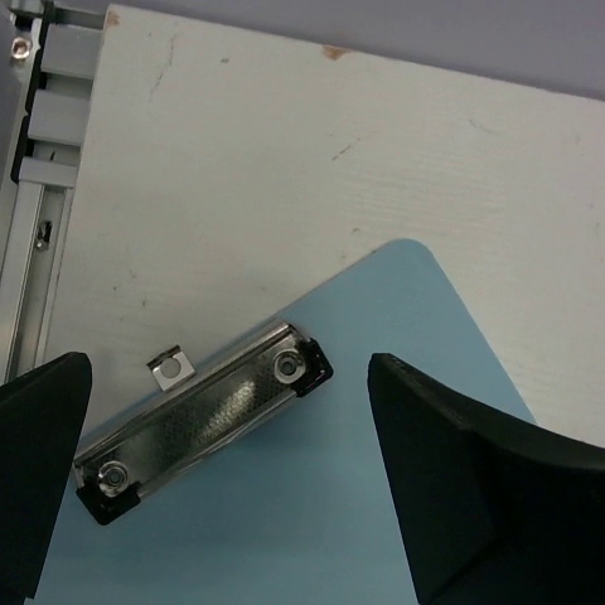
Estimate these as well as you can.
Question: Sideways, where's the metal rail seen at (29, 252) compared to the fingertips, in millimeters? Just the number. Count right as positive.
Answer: -71

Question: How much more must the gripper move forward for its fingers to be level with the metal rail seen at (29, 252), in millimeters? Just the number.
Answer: 43

